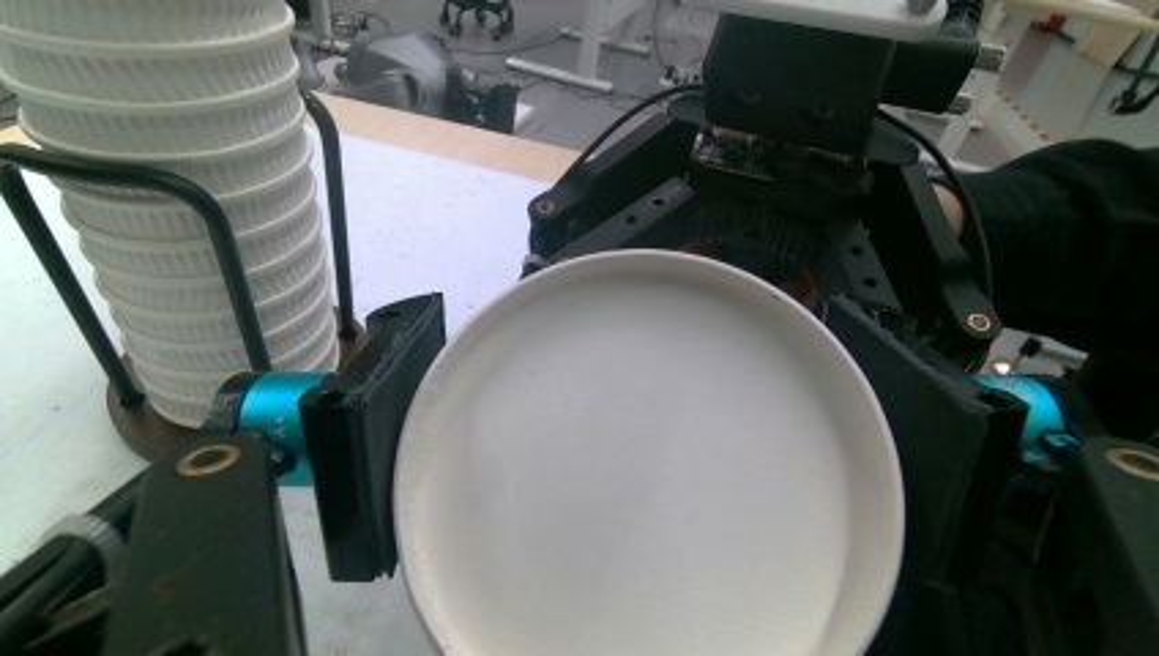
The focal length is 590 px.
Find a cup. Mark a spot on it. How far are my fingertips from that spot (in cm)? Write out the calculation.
Where the fingertips would meet: at (634, 360), depth ≈ 11.2 cm
Cup: at (643, 466), depth ≈ 7.6 cm
Ahead = object depth − fingertip depth = 7.6 − 11.2 = -3.6 cm
Right of the fingertips ≈ -0.2 cm
Down from the fingertips ≈ 1.1 cm
Distance = √(ahead² + right² + down²) = √((-3.6)² + (-0.2)² + 1.1²) = 3.8 cm
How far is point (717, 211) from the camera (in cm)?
16.6
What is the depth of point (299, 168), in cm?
20.4
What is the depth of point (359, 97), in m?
1.867
